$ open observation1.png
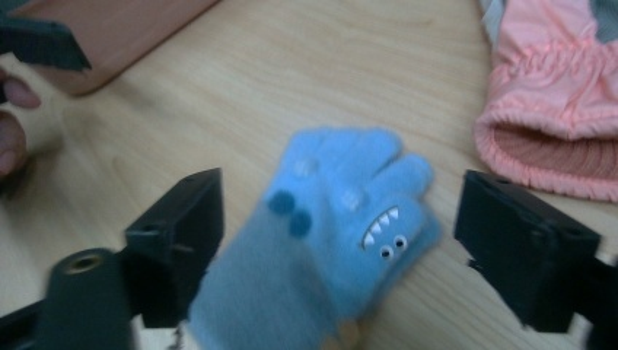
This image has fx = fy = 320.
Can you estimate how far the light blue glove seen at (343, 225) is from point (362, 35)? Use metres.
0.161 m
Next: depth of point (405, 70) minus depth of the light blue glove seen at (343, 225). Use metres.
0.060 m
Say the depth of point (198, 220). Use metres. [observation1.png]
0.081 m
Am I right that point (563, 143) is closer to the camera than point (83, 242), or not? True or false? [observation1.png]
True
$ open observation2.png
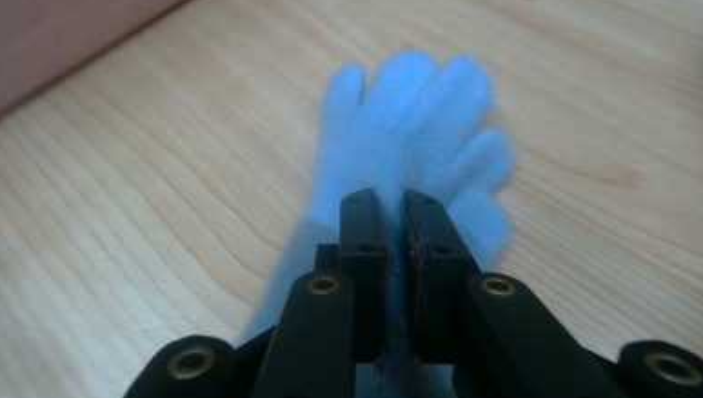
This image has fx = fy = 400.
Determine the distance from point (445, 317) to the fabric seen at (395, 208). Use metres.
0.033 m
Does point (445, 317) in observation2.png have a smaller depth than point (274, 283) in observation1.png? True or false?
True
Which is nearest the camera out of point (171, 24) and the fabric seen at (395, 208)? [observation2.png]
The fabric seen at (395, 208)
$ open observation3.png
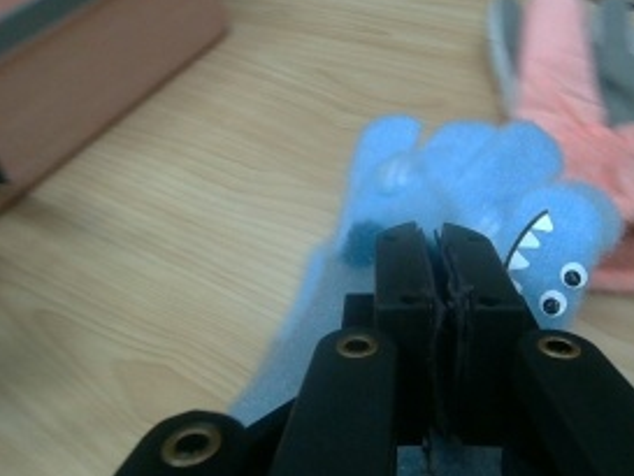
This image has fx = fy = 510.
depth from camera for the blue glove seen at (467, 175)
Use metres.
0.118 m
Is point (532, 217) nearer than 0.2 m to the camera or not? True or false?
True
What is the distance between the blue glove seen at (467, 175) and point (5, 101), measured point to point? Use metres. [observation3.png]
0.276 m
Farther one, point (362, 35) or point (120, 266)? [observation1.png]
Point (362, 35)
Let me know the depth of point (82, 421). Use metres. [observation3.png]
0.224 m
